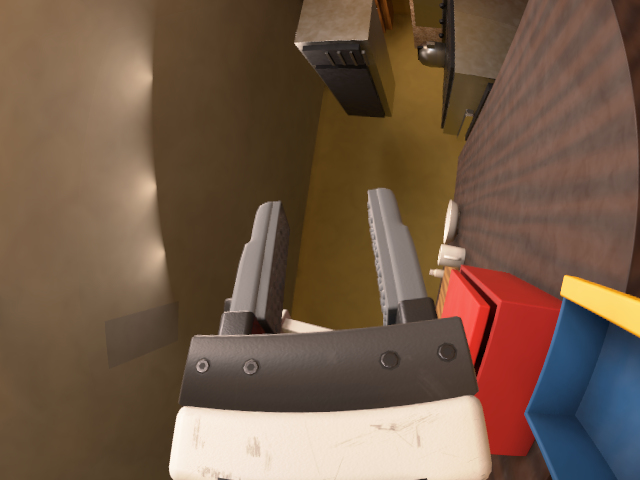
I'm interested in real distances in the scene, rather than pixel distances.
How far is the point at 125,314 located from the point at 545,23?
285.7 cm

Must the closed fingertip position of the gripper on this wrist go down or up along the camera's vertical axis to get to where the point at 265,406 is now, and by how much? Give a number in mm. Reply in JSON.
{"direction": "down", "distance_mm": 49}

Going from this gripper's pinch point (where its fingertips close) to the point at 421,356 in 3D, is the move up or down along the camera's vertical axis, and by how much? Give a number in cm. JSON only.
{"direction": "down", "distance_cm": 3.8}

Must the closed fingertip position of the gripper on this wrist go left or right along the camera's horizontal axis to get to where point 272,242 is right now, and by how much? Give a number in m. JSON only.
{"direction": "left", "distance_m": 0.020}

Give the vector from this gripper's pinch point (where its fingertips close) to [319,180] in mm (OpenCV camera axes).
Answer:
(-12, -1067, 5411)

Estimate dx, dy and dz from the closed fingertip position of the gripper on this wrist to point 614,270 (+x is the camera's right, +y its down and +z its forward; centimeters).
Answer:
(25.6, 3.9, 5.3)

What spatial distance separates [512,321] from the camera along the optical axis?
249 mm

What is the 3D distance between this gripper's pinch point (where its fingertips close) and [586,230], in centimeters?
30.4

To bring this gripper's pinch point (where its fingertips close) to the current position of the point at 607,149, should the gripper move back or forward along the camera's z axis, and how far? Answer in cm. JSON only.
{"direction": "forward", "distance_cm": 7.3}

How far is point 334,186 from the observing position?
5.457 meters

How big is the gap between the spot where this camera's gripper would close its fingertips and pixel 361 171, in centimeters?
534.7

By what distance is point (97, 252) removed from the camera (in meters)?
1.838

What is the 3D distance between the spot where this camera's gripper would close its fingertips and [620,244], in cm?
26.3

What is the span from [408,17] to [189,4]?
15.254 ft

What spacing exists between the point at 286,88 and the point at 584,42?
14.483 feet

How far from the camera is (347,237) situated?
541.6cm

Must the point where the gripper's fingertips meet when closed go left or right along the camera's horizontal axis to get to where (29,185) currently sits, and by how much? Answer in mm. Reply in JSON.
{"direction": "left", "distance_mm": 1736}

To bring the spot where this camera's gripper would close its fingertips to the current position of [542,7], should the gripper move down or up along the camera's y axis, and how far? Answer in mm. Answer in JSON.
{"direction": "up", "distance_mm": 379}

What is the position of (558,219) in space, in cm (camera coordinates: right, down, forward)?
(31.3, -2.7, 32.1)

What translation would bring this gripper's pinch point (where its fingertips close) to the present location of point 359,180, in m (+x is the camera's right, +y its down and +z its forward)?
(0.688, -1.028, 5.181)
